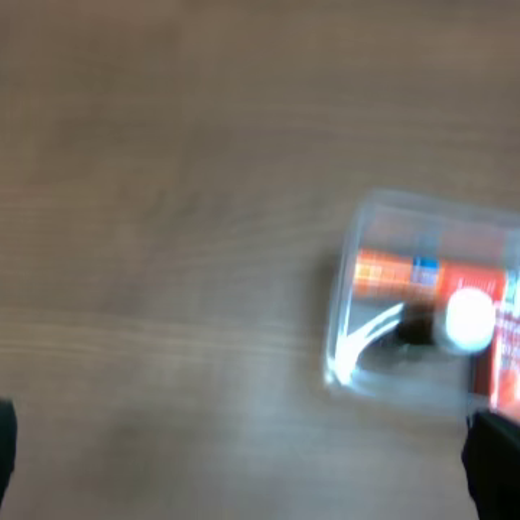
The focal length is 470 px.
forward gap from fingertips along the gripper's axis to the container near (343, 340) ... 9.8in.
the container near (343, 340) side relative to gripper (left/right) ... Right.
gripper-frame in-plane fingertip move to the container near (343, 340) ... 3.4in right; 6.2in down.
